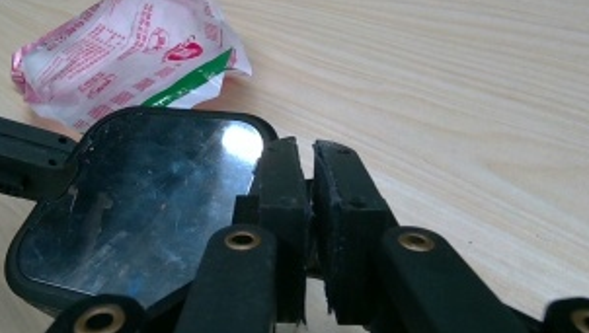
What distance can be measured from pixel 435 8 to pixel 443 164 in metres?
0.141

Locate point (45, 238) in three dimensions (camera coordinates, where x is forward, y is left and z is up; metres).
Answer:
(0.103, 0.062, -0.018)

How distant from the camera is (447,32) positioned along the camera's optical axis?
0.289m

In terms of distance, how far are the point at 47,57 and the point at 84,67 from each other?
4.6 cm

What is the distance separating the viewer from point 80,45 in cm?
28.0

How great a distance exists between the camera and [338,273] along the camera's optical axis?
3.01 inches

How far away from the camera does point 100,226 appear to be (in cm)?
10.5

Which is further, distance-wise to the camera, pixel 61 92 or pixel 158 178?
pixel 61 92

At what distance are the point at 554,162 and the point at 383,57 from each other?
0.389 ft

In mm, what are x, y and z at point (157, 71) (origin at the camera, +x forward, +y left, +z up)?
(224, 75, 52)

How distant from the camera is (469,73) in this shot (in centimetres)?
26.3

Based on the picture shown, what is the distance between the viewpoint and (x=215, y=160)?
0.115 meters

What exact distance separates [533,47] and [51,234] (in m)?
0.282

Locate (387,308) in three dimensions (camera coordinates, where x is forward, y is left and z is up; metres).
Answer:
(0.073, -0.015, -0.024)

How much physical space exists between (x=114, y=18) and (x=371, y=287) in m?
0.276

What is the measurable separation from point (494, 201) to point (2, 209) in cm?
27.6

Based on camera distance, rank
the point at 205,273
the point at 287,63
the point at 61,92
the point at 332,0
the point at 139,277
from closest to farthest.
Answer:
the point at 205,273
the point at 139,277
the point at 61,92
the point at 287,63
the point at 332,0

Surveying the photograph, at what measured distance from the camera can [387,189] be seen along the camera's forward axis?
221mm

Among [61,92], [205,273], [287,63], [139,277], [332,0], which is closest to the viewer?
[205,273]

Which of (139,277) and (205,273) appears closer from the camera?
(205,273)

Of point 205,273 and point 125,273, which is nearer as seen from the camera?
point 205,273

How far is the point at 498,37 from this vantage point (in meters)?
0.279

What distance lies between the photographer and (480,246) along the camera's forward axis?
197 mm
